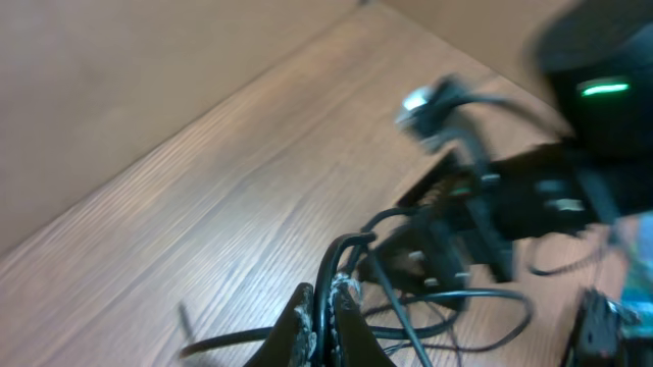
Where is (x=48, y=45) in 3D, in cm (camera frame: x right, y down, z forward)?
(-30.7, -15.2, 36.0)

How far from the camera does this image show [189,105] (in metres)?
0.600

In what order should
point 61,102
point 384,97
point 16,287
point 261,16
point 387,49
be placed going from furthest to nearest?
point 387,49
point 384,97
point 261,16
point 16,287
point 61,102

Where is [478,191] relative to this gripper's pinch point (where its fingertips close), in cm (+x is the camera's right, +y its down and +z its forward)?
(9.5, -2.9, 11.1)

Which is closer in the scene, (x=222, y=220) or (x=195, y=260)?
(x=195, y=260)

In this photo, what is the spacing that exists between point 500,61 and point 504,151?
26.5 centimetres

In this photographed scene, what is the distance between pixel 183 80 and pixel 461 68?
66.0 cm

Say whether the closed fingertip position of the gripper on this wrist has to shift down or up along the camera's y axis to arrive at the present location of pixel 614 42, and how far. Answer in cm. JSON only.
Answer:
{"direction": "up", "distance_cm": 9.3}

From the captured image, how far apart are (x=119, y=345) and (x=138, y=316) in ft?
0.128

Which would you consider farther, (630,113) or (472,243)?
(472,243)

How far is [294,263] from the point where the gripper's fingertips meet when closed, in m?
0.449

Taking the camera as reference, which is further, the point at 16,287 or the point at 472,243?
the point at 16,287

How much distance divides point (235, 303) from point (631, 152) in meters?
0.476

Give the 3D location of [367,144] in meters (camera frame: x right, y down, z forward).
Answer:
(0.081, -0.081, 0.672)

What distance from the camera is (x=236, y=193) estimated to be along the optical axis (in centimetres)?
57.5

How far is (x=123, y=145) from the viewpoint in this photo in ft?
1.749

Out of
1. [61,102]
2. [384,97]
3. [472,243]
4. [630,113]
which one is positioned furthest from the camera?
[384,97]

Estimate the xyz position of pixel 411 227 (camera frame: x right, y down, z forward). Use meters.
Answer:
(0.052, 0.027, 0.204)

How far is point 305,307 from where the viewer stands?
0.077 meters

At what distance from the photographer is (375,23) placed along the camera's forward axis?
874 mm

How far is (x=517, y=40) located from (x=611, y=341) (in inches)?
25.33

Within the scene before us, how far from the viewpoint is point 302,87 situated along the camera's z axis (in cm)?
72.2

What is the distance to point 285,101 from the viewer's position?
693 millimetres

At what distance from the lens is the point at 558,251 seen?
623mm

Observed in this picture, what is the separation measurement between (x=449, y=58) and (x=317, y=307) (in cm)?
90.3

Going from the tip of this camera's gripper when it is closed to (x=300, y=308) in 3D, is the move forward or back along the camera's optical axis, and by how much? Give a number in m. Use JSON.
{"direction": "back", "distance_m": 0.019}

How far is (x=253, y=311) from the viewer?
487 millimetres
